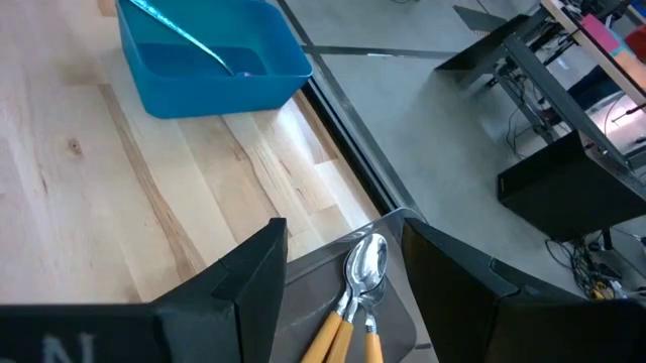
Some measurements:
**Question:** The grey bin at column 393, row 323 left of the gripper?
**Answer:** No

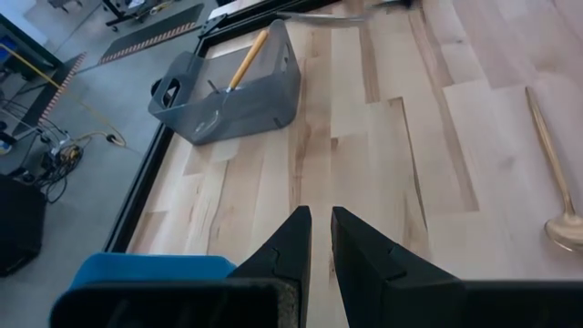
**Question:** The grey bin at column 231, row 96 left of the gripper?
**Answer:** Yes

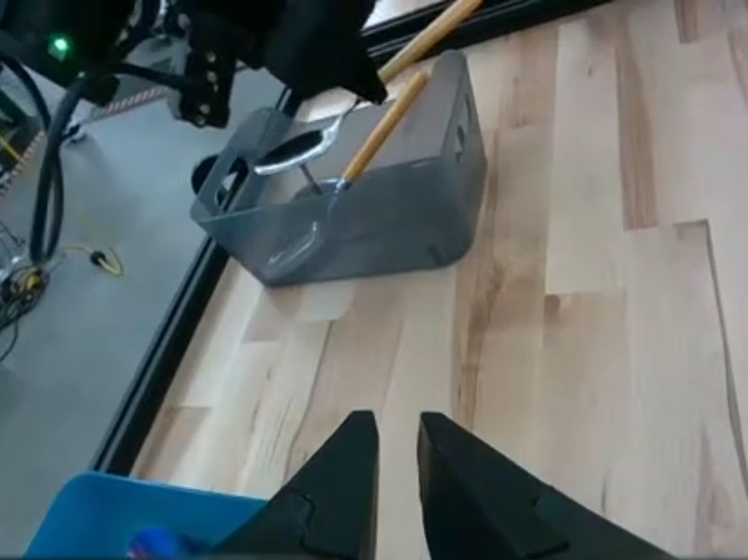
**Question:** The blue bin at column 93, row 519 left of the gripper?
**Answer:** Yes

